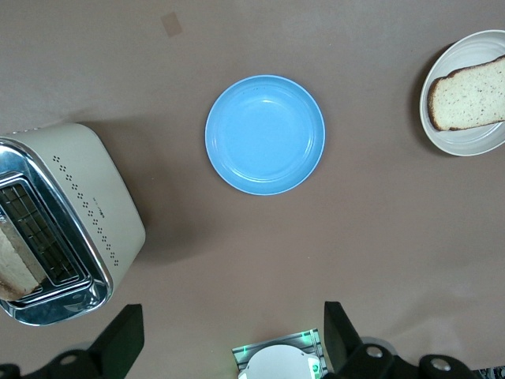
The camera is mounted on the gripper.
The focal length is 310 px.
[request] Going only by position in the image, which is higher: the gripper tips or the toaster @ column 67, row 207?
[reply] the toaster @ column 67, row 207
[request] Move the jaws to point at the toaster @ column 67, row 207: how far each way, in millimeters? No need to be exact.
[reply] 217 to the left and 27 up
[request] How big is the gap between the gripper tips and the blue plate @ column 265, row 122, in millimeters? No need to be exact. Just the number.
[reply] 393
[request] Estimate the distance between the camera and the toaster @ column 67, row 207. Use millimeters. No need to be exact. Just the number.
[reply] 366
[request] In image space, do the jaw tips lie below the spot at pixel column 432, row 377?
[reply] no
